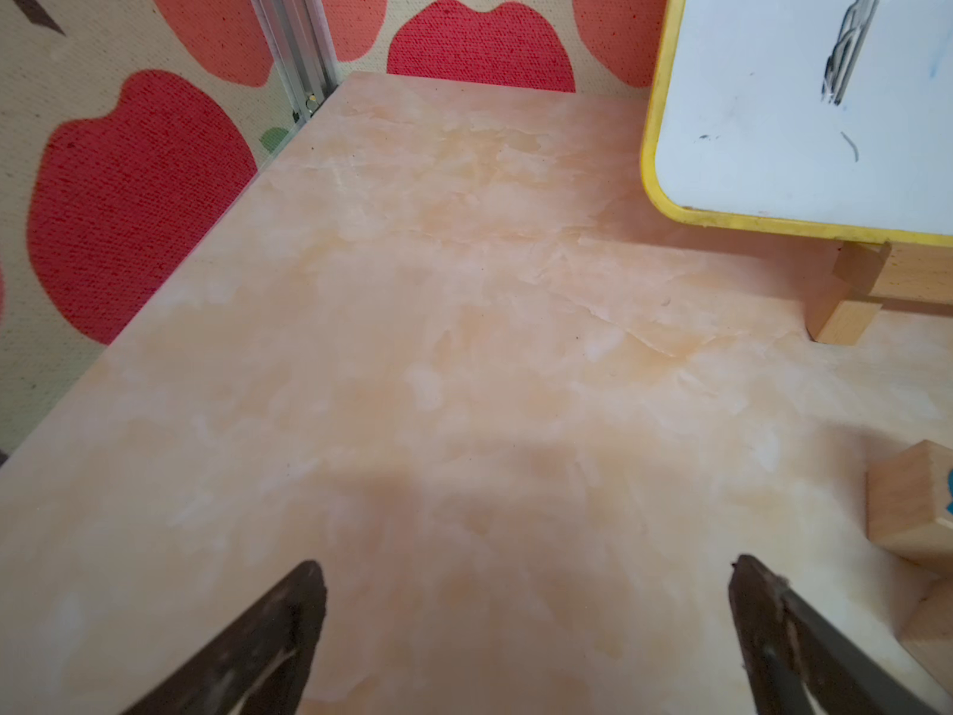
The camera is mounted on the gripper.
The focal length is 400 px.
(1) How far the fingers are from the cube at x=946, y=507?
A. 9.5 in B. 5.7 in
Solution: B.
